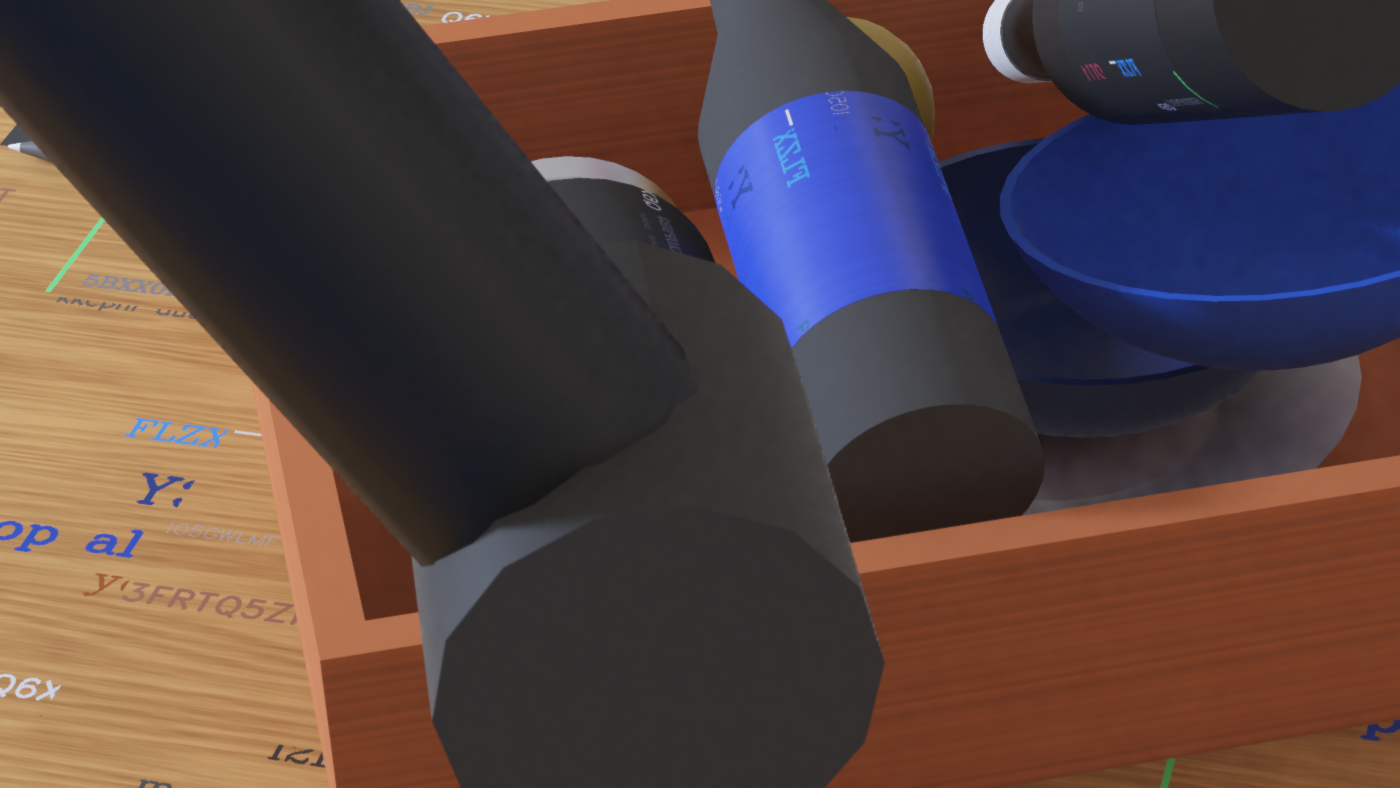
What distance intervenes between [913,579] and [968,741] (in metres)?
0.06

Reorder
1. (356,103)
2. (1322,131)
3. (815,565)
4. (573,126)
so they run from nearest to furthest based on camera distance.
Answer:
(356,103), (815,565), (1322,131), (573,126)

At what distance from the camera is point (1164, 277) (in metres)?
1.02

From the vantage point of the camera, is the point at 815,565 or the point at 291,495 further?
the point at 291,495

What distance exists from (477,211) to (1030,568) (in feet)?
0.95

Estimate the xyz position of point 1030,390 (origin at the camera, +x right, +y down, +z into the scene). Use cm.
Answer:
(9.0, -0.1, 98.9)

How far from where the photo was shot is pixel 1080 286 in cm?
95.1

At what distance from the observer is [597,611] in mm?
650

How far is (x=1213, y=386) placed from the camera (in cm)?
99.5

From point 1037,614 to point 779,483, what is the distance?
0.25 metres

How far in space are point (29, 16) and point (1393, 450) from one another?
0.54 m

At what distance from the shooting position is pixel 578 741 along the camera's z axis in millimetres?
666

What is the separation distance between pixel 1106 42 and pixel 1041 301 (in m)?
0.14

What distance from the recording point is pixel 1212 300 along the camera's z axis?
928 mm

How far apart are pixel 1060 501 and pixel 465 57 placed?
23.5cm

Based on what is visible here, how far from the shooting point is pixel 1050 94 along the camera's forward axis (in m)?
1.15

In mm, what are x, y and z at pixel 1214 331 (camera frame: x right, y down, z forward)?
(132, -16, 937)

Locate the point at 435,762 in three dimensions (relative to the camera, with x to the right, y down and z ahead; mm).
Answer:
(-64, 89, 879)

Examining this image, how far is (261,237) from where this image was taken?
2.011ft

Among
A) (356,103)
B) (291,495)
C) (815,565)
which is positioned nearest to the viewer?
(356,103)

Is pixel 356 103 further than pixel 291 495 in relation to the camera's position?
No

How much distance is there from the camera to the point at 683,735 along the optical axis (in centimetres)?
66.8
